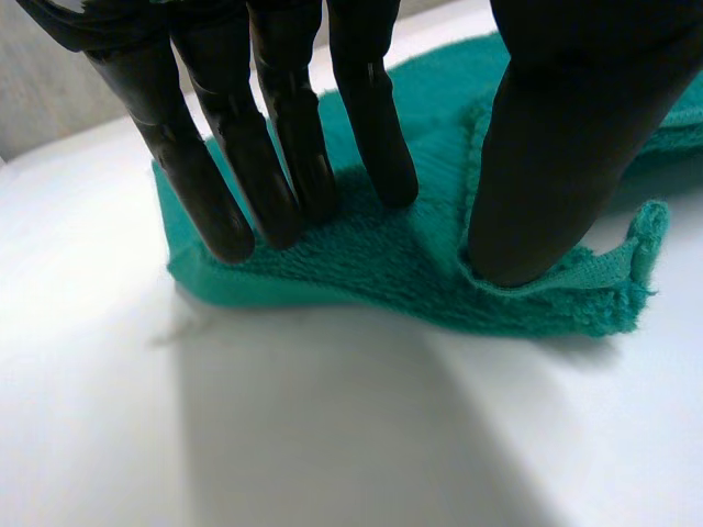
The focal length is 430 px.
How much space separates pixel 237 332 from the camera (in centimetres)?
15.5

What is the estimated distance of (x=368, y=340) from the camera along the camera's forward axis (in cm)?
13.6

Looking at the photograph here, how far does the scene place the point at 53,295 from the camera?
231 millimetres

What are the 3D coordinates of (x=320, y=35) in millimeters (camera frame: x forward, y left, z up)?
(660, 50, 357)

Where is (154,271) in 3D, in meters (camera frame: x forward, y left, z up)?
(0.221, 0.102, -0.002)

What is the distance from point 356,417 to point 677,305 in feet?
0.316

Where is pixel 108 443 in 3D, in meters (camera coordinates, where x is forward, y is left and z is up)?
(0.134, 0.076, -0.055)

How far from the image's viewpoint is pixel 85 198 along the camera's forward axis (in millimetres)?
366

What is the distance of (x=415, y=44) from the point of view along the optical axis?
55.4 centimetres

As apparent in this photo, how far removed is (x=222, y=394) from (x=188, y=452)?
0.76 inches

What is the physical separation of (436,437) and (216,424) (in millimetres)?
65

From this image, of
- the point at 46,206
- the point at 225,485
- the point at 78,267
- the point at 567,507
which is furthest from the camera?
the point at 46,206

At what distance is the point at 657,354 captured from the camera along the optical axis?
0.368 ft

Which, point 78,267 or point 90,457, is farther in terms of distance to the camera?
point 78,267

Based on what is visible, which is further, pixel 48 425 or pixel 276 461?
pixel 48 425

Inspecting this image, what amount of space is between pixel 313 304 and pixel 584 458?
93 millimetres

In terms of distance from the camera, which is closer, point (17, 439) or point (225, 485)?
point (225, 485)

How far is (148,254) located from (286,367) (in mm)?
148

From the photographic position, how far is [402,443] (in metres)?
0.109

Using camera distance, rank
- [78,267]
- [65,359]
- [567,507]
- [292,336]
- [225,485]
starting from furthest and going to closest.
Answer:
[78,267] > [65,359] > [292,336] > [225,485] > [567,507]

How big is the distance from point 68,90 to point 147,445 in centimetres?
65.1

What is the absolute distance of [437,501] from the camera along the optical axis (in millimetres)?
96

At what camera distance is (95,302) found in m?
0.211
